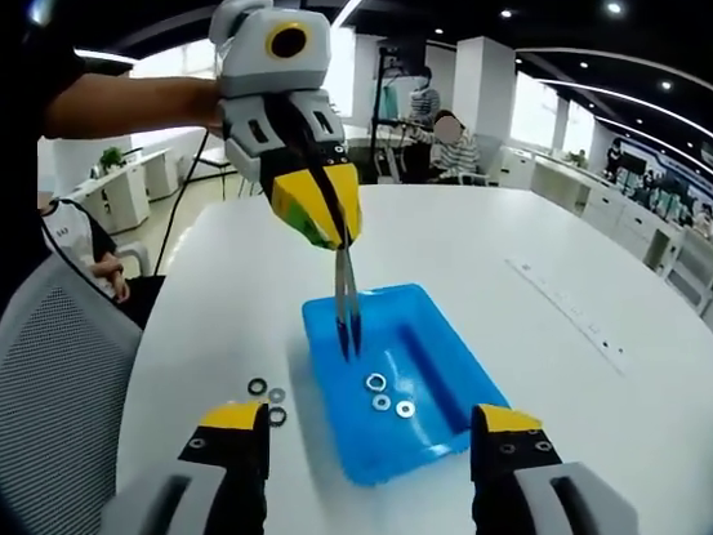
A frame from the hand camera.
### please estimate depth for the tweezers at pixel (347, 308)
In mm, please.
164 mm

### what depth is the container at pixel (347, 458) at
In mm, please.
132 mm

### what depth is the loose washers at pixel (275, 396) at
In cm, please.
21.7 cm

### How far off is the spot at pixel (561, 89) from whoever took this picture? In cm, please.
349.8 cm

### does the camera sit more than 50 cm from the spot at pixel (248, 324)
nope

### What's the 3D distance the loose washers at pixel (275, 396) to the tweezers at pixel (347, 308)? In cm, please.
12.5 cm

